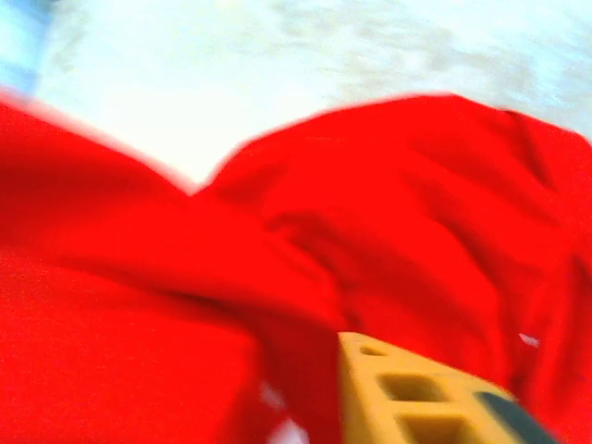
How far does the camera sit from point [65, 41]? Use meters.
Roughly 0.534 meters from the viewpoint.

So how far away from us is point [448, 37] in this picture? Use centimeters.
Maybe 23.0 centimeters.

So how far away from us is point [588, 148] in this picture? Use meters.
That's 0.172 meters.

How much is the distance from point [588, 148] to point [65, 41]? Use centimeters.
Around 64.3 centimeters, point to point.

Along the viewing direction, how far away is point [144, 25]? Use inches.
Maybe 16.7 inches.

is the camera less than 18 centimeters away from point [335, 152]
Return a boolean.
False

